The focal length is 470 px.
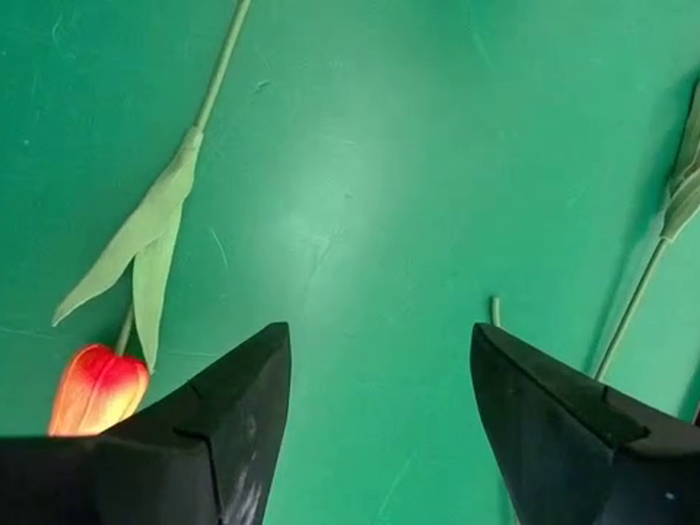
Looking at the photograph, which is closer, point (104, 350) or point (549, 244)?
point (104, 350)

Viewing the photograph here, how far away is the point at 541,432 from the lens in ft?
0.248

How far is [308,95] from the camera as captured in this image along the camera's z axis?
0.244 m

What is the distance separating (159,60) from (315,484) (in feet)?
0.759

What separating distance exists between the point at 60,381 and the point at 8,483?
21.3cm

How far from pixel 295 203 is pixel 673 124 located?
0.266m

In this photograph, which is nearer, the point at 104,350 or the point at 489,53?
the point at 104,350

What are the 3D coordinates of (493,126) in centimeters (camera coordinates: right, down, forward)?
(8.4, -8.0, 27.9)

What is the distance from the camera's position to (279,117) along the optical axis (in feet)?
0.786

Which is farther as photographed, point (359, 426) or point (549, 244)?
point (549, 244)

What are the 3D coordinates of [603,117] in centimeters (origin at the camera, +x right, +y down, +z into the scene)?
(16.1, -9.3, 30.3)

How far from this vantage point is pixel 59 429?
7.61 inches

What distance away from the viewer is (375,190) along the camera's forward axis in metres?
0.258

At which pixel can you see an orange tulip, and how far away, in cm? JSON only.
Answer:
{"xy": [101, 393], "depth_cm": 19.2}

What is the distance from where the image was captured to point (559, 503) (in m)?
0.072

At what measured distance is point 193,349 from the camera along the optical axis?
0.761 ft

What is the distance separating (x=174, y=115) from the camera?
0.224 metres

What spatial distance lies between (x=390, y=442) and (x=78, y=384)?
0.164 m
